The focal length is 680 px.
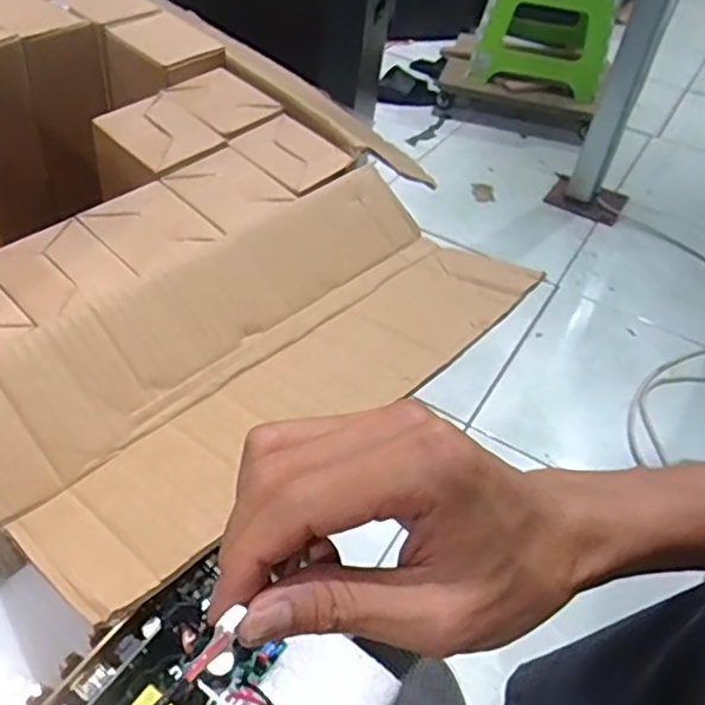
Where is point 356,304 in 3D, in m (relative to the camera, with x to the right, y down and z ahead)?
(0.002, -0.037, 0.519)

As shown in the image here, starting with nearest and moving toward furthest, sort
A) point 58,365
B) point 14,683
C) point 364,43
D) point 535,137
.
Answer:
point 14,683 < point 58,365 < point 364,43 < point 535,137

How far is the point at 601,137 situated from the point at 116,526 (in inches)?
48.42

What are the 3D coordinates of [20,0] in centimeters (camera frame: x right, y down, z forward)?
(-33.1, -35.1, 66.1)

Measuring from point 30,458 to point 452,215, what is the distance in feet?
3.467

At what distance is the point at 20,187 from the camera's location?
0.675 meters

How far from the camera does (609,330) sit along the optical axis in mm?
1133

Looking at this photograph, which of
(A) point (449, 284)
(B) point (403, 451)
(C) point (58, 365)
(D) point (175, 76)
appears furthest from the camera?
(D) point (175, 76)

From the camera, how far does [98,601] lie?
1.032ft

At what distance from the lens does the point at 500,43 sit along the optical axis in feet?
5.018

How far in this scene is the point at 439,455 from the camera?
0.643 ft

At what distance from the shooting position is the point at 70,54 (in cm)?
63.7

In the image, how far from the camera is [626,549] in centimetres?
24.3

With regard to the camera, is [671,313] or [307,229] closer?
[307,229]

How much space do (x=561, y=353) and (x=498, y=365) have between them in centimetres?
12.9

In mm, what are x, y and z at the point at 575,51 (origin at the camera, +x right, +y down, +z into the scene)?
(500, -677, 1541)

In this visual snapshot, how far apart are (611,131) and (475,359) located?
603mm

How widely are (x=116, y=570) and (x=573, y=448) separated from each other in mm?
730

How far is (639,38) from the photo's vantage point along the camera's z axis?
3.847 feet

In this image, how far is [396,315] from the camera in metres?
0.488

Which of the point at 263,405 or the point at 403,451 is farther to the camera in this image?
the point at 263,405

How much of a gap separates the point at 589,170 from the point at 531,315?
44.5 cm

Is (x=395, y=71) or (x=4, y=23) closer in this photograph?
(x=4, y=23)
